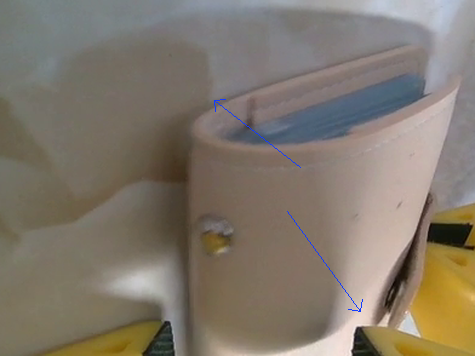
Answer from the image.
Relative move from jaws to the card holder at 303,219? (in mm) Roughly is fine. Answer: 6 mm to the right, 30 mm up, 1 mm back.
